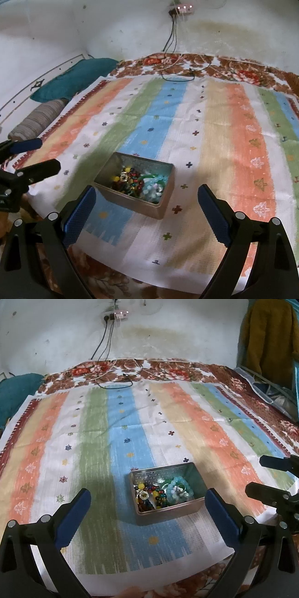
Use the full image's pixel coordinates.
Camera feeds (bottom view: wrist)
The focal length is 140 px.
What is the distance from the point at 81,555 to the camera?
187mm

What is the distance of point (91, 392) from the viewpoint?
645 millimetres

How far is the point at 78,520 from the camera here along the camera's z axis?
8.2 cm

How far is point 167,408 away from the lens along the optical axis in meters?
0.575

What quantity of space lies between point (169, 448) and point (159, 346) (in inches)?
35.93

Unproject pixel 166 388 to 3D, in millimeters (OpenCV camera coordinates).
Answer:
(95, -332, 729)

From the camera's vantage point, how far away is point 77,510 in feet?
0.275

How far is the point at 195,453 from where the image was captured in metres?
0.404

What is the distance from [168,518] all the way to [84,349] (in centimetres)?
111.1

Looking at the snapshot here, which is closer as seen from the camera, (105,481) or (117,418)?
(105,481)

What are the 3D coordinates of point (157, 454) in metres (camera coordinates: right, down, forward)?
(0.022, 0.016, 0.395)

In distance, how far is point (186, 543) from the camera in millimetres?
223

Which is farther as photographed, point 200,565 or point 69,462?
point 69,462

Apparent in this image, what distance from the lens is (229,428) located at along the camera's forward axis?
52.6 cm

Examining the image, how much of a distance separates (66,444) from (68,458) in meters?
0.067

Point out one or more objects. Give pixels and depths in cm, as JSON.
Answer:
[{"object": "mat", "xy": [99, 441], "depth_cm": 41.4}, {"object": "jewelry", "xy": [162, 493], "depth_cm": 30.0}]

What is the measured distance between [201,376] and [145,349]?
1.538 feet

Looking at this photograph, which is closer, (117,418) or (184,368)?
(117,418)
